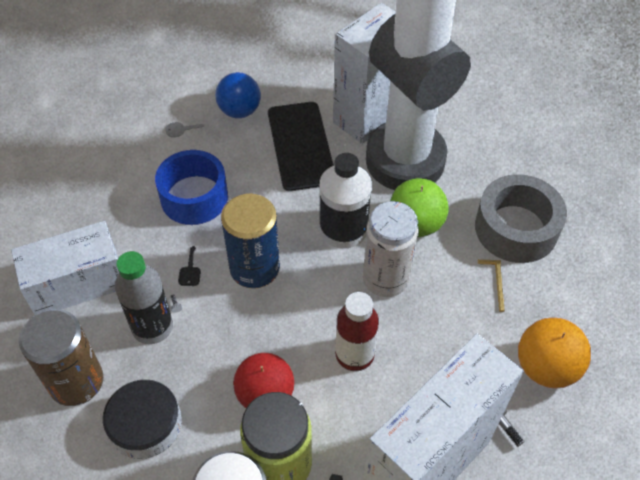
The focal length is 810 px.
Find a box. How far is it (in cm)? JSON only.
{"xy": [359, 77], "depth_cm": 108.8}
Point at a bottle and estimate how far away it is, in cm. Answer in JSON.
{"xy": [142, 299], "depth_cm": 91.6}
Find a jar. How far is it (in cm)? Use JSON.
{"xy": [389, 249], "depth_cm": 94.4}
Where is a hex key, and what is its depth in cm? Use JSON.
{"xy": [498, 280], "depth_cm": 104.6}
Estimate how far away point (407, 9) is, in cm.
90.8
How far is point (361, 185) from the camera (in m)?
1.001
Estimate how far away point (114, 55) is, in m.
1.291
